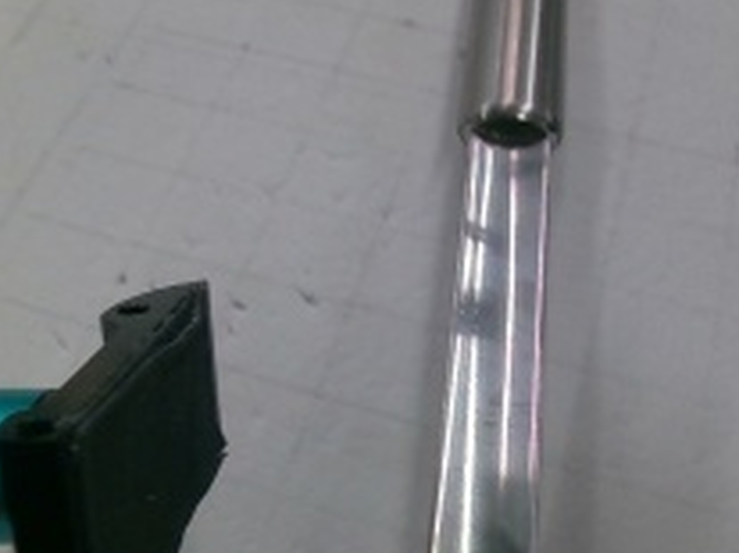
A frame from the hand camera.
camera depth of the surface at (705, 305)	15.3 centimeters
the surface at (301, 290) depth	15.9 centimeters
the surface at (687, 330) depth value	15.1 centimeters
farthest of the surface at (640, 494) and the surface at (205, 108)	The surface at (205, 108)
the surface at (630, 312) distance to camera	15.3 centimeters
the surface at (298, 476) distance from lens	14.0 centimeters
